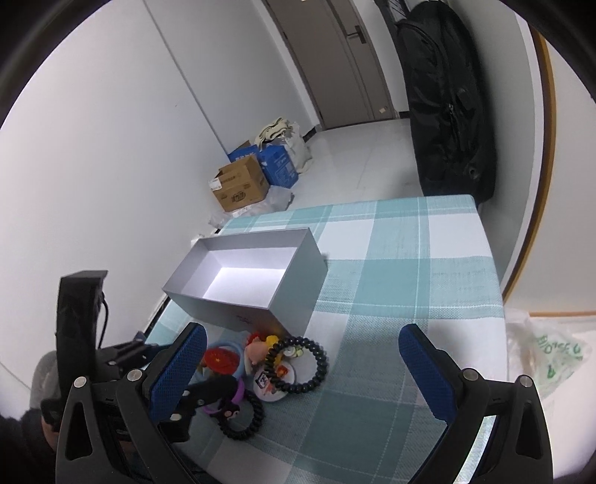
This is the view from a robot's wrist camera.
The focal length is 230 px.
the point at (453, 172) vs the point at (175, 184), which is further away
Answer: point at (175, 184)
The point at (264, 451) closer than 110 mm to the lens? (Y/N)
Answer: N
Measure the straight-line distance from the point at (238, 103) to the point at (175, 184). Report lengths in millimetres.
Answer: 823
